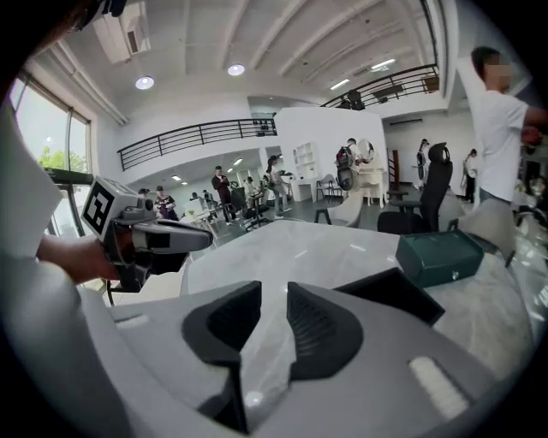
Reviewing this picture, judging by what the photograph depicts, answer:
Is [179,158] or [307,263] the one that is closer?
[307,263]

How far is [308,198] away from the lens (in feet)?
15.192

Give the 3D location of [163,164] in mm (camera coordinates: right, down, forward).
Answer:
(-3702, -1761, 3327)

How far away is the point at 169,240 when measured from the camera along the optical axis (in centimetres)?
13.0

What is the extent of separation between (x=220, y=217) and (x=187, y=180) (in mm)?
2484

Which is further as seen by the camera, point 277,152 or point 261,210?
point 277,152

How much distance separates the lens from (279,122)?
14.988 ft

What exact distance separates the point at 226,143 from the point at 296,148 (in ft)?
8.410

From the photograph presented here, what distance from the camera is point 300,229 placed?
0.701 meters

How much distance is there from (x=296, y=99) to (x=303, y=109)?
3.065 meters

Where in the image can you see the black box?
(400, 295)

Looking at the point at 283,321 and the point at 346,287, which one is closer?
the point at 346,287

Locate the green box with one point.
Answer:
(438, 254)

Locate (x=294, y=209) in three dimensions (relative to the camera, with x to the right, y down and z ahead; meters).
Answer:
(0.582, -0.252, 3.826)

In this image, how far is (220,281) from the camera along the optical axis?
16.41 inches

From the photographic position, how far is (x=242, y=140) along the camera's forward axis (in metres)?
4.446

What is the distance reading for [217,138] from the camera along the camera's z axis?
4052 millimetres

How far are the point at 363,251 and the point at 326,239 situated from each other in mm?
165

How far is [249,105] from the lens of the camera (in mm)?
4660
